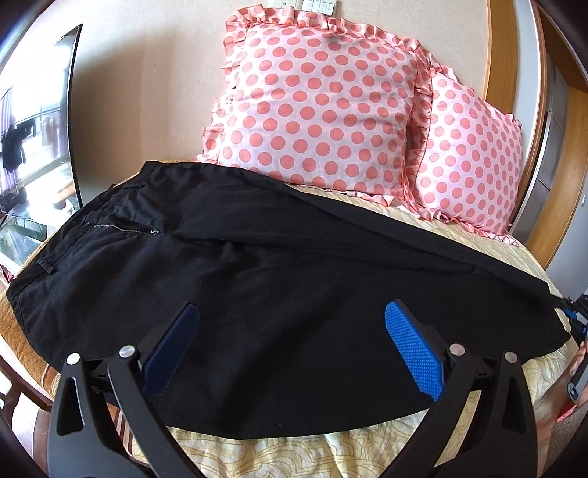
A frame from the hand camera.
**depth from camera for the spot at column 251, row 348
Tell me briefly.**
The camera is 0.156 m from the spot at column 251, row 348.

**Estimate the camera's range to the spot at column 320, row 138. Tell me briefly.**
I'd estimate 0.417 m.

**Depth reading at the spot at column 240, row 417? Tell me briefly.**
That's 0.110 m.

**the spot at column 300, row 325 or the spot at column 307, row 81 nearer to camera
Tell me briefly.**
Should be the spot at column 300, row 325.

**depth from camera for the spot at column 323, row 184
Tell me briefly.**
Its depth is about 0.456 m.

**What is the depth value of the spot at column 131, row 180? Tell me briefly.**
The spot at column 131, row 180 sits about 0.351 m away.

